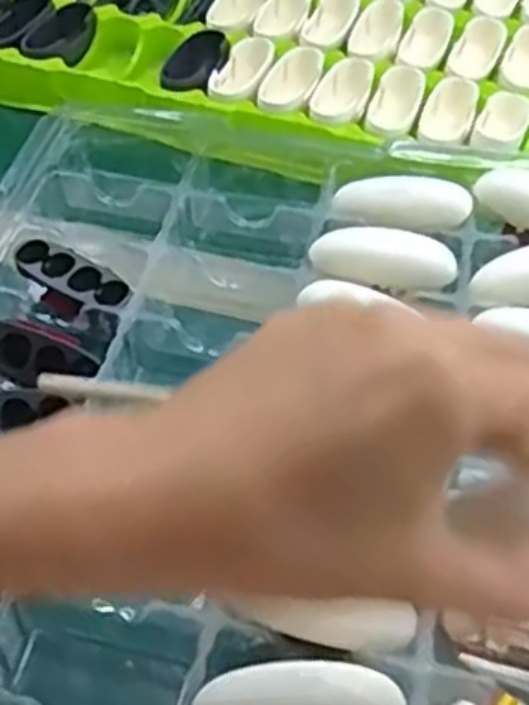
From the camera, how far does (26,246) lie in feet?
1.46

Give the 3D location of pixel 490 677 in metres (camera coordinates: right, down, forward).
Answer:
(0.074, 0.107, 0.317)

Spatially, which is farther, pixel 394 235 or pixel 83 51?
pixel 83 51

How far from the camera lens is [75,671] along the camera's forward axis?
0.34 meters

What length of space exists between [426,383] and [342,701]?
5.63 inches

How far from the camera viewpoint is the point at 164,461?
206 mm

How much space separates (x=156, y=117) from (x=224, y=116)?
0.129 ft

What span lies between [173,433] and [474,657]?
6.61 inches

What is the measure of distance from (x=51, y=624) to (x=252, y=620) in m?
0.08

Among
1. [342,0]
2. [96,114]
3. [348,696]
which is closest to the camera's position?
[348,696]

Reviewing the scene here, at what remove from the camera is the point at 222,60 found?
575 mm

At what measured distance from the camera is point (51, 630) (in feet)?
1.11

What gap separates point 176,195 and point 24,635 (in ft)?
0.75

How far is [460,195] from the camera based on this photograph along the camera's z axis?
454 mm

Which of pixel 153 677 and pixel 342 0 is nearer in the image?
pixel 153 677

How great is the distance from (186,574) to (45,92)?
0.44 metres

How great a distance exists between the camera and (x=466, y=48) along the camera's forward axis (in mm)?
603

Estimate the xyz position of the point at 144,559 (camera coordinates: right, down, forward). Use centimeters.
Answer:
(-2.6, 4.4, 19.9)

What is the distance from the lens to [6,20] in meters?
0.60

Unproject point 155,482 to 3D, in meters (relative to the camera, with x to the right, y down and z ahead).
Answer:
(-0.024, 0.028, 0.203)

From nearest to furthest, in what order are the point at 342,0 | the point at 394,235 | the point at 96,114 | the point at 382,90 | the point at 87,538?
the point at 87,538, the point at 394,235, the point at 96,114, the point at 382,90, the point at 342,0

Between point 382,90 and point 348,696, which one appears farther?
point 382,90

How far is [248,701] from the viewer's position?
11.71 inches
